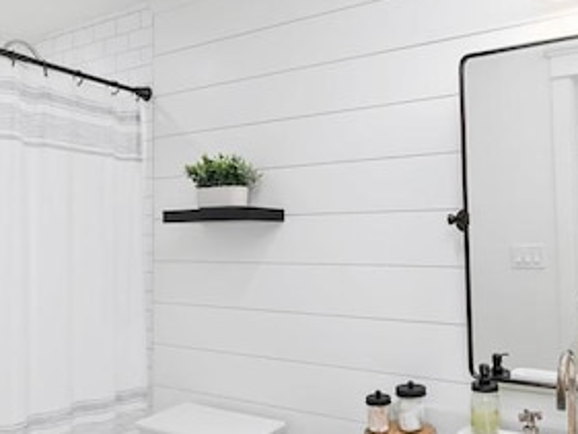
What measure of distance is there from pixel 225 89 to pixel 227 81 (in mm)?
30

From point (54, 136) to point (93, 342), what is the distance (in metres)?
0.76

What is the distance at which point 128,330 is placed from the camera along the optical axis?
2.32 metres

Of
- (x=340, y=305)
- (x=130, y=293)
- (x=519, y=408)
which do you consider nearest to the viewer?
(x=519, y=408)

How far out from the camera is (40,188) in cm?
209

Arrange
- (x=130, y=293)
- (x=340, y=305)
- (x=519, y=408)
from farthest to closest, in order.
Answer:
(x=130, y=293), (x=340, y=305), (x=519, y=408)

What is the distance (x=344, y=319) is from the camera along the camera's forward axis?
178 centimetres

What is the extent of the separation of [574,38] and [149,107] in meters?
1.66

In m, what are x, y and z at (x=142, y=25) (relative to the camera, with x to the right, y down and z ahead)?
(-0.57, -0.78, 2.48)

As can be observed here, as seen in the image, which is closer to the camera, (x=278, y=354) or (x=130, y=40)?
(x=278, y=354)

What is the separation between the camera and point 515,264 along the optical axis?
4.75 ft

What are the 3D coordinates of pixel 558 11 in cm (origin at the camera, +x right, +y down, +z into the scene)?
(71, -54, 142)

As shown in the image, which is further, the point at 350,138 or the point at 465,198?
the point at 350,138

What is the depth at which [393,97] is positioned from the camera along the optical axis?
5.59ft

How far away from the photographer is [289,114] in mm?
1958

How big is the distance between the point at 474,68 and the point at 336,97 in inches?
18.5

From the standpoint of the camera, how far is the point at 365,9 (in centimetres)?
178

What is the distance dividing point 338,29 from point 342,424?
1.27m

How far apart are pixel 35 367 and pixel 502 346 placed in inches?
60.9

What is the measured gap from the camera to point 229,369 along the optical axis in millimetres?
2089

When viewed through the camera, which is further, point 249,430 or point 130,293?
point 130,293

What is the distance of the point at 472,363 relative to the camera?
1.50 metres

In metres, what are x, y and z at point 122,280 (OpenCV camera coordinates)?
(-0.63, 0.26, 2.31)
